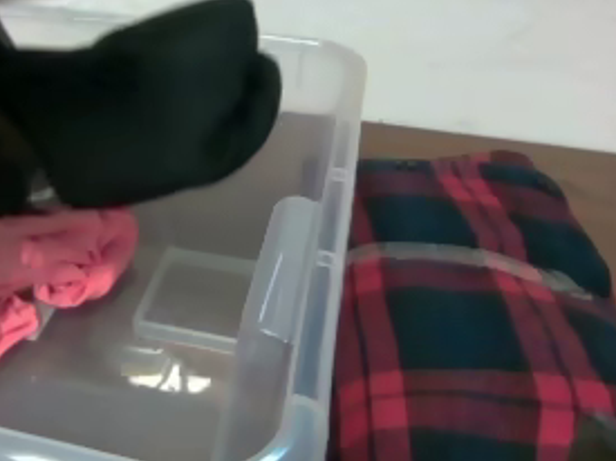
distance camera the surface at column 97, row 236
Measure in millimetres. 360 mm
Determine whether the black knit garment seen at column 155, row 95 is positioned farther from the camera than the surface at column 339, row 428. no
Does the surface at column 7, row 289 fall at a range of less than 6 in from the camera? no
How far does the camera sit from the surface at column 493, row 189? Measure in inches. 16.4 in
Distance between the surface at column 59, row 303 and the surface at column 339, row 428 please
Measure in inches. 6.0 in
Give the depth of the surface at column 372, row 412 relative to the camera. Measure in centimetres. 27.2 cm
